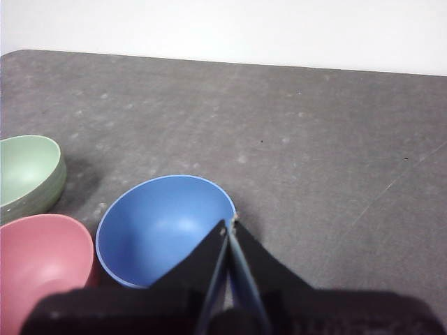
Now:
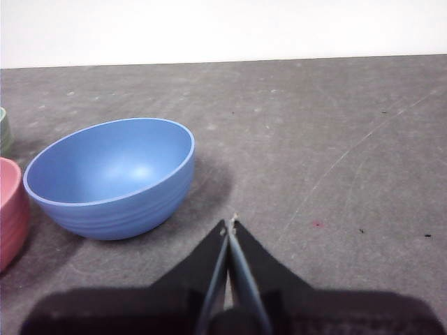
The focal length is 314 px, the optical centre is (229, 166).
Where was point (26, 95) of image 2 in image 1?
[60, 93]
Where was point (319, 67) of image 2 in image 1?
[347, 84]
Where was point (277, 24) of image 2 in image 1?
[310, 32]
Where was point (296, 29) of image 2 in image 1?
[328, 39]
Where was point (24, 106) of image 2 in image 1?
[61, 110]
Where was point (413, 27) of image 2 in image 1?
out of view
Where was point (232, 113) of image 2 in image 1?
[262, 142]
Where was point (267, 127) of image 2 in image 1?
[295, 165]
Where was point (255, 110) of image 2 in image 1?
[283, 140]
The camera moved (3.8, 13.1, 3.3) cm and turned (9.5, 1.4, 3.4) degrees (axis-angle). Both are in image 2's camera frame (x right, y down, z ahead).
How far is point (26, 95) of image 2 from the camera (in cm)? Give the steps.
Same point in image 1: (60, 93)
Lens distortion: small
With the camera's turn undone = (60, 93) rotated by (-9.5, -1.4, -3.4) degrees = (51, 156)
Shift in y = 156 - 95 = 61 px
Pixels from centre = 156 - 166 = -10 px
Depth = (focal length × move down - pixels from centre × move ahead) / shift = (314 × 13.1 - (-10) × 3.3) / 61 = (4113.4 - (-33)) / 61 = 4146.4 / 61 = 68.0 cm
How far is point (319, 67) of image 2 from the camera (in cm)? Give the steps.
Same point in image 1: (347, 84)
Lens distortion: small
With the camera's turn undone = (347, 84) rotated by (-9.5, -1.4, -3.4) degrees = (332, 132)
Shift in y = 132 - 67 = 65 px
Pixels from centre = 132 - 166 = -34 px
Depth = (focal length × move down - pixels from centre × move ahead) / shift = (314 × 13.1 - (-34) × 3.3) / 65 = (4113.4 - (-112.2)) / 65 = 4225.6 / 65 = 65.0 cm
